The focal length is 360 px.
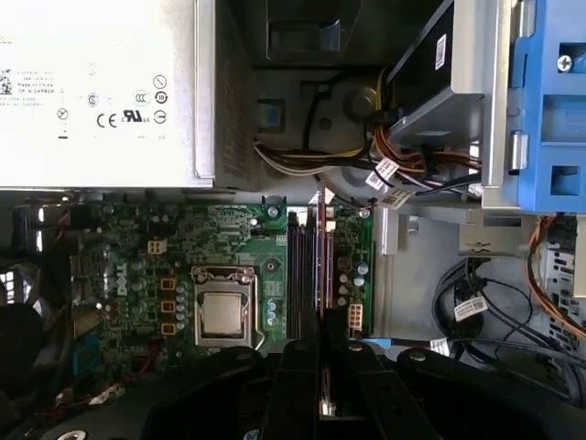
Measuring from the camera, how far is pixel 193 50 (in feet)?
0.459

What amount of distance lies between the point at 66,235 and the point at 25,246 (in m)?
0.031

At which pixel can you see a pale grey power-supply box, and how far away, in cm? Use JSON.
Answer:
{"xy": [101, 91], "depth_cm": 14.2}

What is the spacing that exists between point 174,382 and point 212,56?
0.116 m

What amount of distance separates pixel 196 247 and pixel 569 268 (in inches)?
11.48

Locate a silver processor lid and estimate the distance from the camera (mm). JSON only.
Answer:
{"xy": [222, 314], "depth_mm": 289}

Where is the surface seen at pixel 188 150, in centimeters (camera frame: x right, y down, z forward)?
(-4.2, -2.9, 14.3)

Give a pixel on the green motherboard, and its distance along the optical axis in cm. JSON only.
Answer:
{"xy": [174, 274], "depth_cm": 29.2}

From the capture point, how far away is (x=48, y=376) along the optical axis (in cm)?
22.5

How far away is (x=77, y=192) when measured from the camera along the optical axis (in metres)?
0.276

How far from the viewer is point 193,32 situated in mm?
140

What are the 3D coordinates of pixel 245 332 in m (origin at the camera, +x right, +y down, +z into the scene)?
(-0.038, 0.087, 0.291)

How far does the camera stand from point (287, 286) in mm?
287

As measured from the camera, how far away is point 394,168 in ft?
0.853

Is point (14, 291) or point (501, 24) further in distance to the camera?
point (14, 291)

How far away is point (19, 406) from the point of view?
202 mm

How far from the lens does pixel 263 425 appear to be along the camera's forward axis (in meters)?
0.075

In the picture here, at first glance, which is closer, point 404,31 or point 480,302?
point 404,31

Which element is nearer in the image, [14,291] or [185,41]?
[185,41]

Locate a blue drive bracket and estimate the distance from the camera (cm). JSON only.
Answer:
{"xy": [549, 110], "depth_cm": 13.3}

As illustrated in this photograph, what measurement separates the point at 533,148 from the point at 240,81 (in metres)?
0.149
